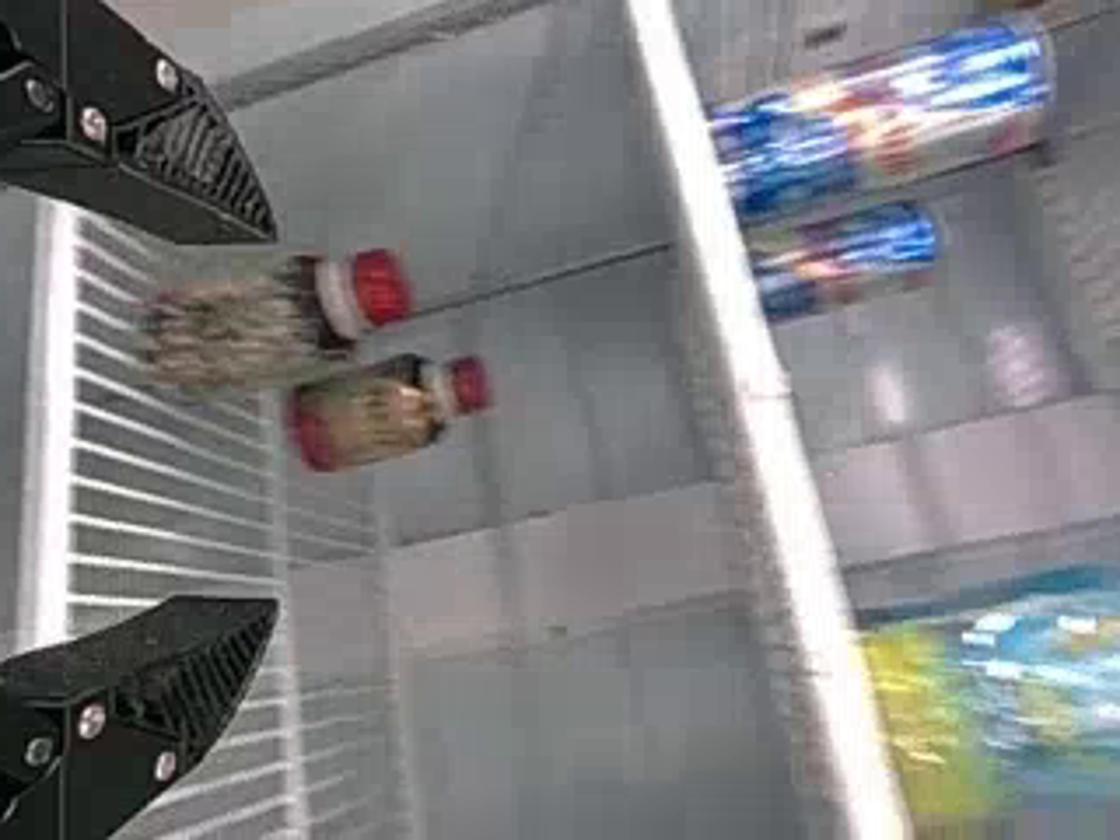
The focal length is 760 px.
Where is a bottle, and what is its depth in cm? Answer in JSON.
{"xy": [369, 414], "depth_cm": 48.0}
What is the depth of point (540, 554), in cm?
59.4
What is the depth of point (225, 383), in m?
0.38
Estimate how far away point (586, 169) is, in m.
0.51
